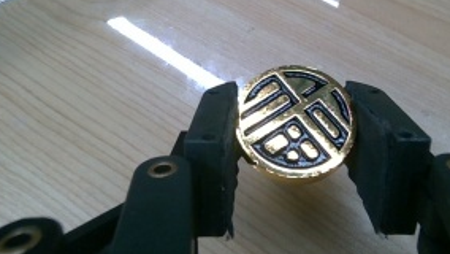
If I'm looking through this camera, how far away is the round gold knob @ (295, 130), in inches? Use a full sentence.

The estimated depth of the round gold knob @ (295, 130) from the camera is 3.3 inches.

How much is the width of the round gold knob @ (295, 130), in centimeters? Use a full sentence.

A gripper closing on the round gold knob @ (295, 130) needs an opening of about 2.9 centimeters.

